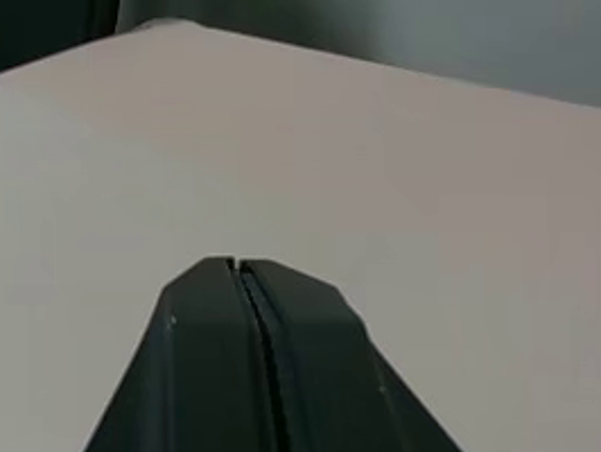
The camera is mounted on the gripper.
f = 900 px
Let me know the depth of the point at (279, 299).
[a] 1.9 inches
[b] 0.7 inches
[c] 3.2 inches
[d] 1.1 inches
[c]
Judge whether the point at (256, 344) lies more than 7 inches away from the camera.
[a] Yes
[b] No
[b]
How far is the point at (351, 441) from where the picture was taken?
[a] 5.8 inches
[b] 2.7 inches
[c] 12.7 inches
[b]
